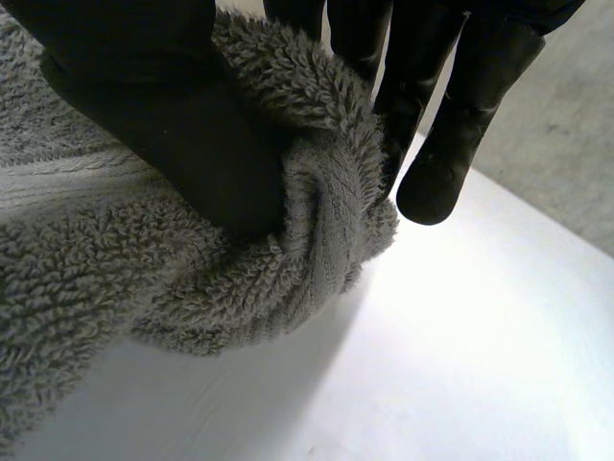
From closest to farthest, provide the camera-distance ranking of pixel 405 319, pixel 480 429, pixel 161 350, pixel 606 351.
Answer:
pixel 161 350 < pixel 480 429 < pixel 405 319 < pixel 606 351

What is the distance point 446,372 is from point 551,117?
0.485 m

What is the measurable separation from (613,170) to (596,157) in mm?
29

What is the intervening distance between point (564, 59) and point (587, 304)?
33.4 centimetres

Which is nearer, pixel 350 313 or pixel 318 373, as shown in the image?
pixel 318 373

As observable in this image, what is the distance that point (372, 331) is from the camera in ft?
0.675

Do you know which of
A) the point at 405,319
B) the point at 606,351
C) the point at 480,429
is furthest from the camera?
the point at 606,351

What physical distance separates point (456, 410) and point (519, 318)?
13.1 centimetres

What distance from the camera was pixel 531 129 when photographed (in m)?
0.548

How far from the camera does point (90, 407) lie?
125 mm

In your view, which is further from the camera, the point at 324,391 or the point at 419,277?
the point at 419,277

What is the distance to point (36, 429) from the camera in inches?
4.50

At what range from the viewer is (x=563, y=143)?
53.9 centimetres

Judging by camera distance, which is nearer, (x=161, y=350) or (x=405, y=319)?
(x=161, y=350)

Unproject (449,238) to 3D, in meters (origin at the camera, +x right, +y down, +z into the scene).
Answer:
(0.131, 0.010, 0.339)

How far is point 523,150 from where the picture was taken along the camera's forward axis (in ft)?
1.849

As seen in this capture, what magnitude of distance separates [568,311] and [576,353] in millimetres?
63

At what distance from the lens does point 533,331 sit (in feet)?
0.929

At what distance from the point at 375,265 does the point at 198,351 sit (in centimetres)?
13.6

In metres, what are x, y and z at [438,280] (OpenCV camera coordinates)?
(0.099, 0.039, 0.275)

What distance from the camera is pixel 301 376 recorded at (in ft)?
0.548

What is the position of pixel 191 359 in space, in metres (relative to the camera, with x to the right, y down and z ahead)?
(-0.045, 0.053, 0.150)

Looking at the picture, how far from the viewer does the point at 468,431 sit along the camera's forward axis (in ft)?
0.614
